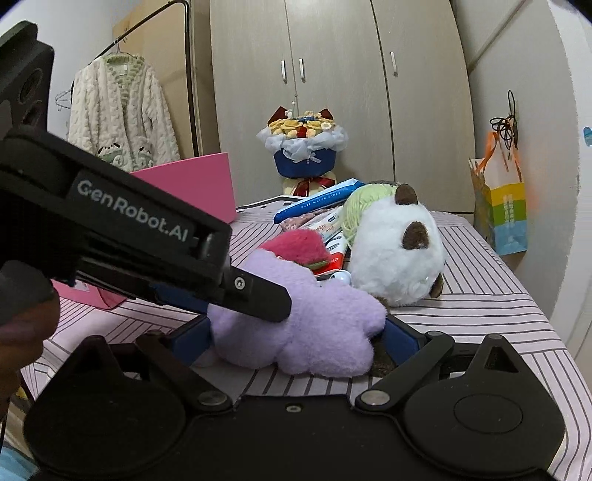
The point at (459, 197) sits 94.2 cm from the camera.
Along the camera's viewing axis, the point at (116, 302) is 21.3 cm out.
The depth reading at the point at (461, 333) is 14.6 cm.
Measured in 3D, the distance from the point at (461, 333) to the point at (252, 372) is 12.9 cm.
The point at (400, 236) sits 16.4 cm from the camera.
